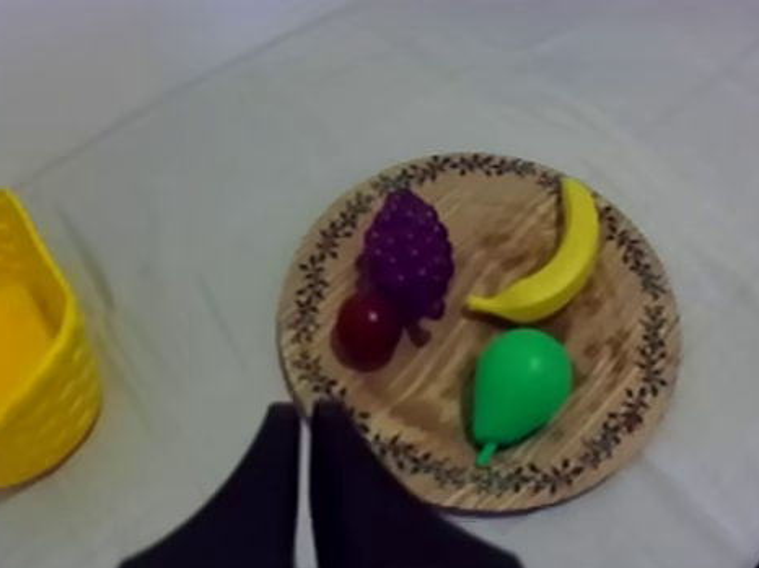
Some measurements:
Question: If the robot grabbed at the view's centre and missed the banana, on which side of the banana did that attempt land, left or right?
Answer: left

Question: Is the pixel column number of the banana lower than that of the image's centre column?
Answer: no

